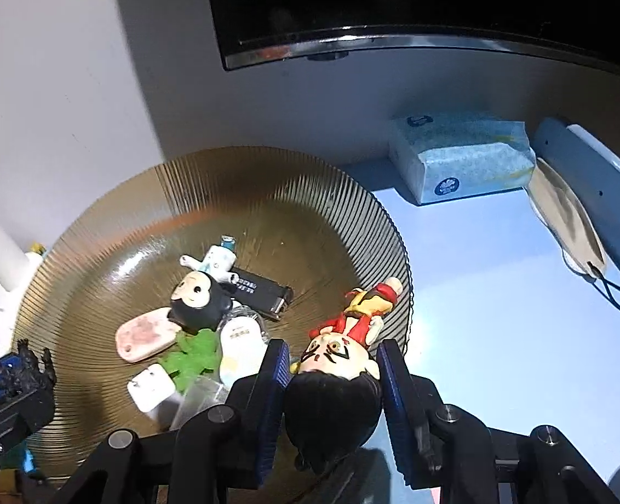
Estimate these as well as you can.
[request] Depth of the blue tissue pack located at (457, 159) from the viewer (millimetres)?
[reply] The camera is 281 mm from the blue tissue pack located at (457, 159).
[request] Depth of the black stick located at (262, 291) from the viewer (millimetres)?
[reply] The camera is 239 mm from the black stick located at (262, 291).
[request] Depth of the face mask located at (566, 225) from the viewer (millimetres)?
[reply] The camera is 265 mm from the face mask located at (566, 225).
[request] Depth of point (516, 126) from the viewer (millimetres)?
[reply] The camera is 265 mm from point (516, 126).
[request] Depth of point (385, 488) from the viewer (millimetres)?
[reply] The camera is 152 mm from point (385, 488).
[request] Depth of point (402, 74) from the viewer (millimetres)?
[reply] The camera is 296 mm from point (402, 74).
